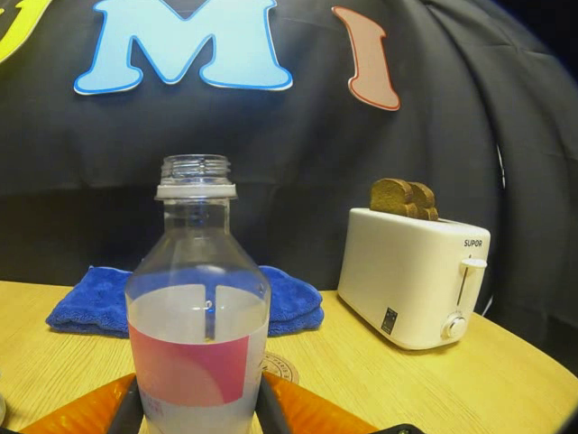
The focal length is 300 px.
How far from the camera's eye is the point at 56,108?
31.0 centimetres

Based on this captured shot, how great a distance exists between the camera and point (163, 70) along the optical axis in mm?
369

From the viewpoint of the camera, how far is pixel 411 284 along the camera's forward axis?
0.939ft

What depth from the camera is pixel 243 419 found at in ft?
0.324

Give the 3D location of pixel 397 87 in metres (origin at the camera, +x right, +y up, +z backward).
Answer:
(0.262, 0.318, -0.536)

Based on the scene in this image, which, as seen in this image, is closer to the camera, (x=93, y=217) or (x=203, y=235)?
(x=203, y=235)

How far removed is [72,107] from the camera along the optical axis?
32.1 cm

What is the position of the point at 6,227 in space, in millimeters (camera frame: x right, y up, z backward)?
(-454, -1, -298)

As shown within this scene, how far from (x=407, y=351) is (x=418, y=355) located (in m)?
0.018

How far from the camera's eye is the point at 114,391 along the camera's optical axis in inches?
3.42

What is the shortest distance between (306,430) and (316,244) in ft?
1.348

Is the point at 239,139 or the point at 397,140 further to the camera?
the point at 397,140

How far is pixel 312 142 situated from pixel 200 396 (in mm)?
445

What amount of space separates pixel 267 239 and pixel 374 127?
32.0 centimetres

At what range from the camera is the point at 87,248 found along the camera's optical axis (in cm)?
35.8

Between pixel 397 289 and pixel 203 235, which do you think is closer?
pixel 203 235

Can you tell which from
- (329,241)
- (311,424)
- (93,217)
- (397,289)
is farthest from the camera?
(329,241)

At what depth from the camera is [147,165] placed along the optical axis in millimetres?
376

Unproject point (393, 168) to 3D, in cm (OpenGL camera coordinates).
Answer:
(21.3, 11.1, -53.5)

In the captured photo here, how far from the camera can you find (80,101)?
0.325 meters

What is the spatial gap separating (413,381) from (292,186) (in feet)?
1.158

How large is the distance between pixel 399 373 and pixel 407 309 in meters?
0.077

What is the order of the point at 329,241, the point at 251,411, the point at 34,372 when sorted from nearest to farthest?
the point at 251,411
the point at 34,372
the point at 329,241
